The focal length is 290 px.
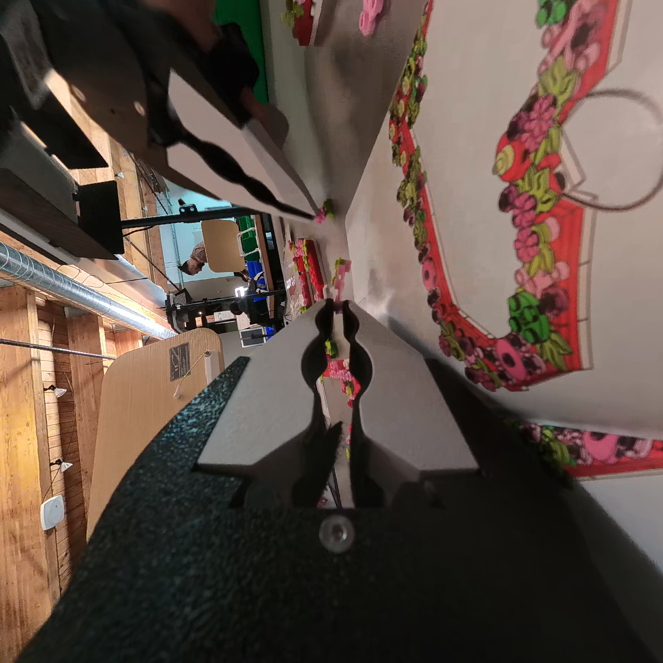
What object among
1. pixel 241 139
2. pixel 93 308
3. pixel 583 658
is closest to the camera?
pixel 583 658

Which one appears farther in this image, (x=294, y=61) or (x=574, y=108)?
(x=294, y=61)

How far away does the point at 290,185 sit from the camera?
182 mm

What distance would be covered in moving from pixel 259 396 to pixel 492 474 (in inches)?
2.33

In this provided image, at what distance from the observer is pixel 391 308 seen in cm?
14.0

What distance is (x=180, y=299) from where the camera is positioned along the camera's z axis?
65.80 inches

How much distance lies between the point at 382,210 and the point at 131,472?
13.4cm

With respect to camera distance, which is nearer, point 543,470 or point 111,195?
point 543,470

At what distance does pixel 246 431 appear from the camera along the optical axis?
0.235 ft

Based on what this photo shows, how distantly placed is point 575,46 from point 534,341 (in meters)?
0.056

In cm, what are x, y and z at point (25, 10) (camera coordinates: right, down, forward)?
(-14.1, -14.8, 13.5)

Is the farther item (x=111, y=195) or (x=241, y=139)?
(x=111, y=195)

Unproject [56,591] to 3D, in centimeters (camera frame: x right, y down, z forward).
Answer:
(-248.1, 234.2, 263.6)

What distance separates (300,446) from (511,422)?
0.191 feet

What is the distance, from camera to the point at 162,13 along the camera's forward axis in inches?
5.28

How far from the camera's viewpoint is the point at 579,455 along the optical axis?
0.062 m

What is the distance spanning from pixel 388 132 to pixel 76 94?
0.189 meters

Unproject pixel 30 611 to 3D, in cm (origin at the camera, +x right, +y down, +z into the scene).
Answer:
(-259.1, 240.9, 252.1)

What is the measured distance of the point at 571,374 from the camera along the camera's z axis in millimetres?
61

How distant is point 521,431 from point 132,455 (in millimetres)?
579

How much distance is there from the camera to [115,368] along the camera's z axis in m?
0.561

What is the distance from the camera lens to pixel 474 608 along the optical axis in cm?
4.2

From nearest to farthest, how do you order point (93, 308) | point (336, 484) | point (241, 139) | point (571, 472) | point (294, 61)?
point (571, 472) → point (241, 139) → point (294, 61) → point (336, 484) → point (93, 308)
